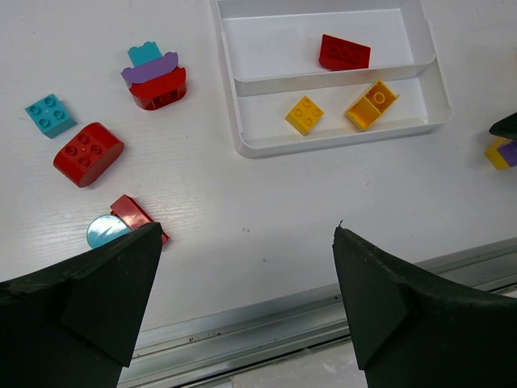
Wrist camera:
If a robot sorting these two by position mixed up its rule and ordered them left-to-right instead of right-to-left, which comes first, the yellow brick located at column 305, row 113 or the red rounded lego located at column 90, row 153?
Answer: the red rounded lego
In normalised coordinates running from -1 at the right edge to +1 at the left edge, is the red rounded lego located at column 90, row 153's horizontal coordinate negative or positive?
Answer: positive
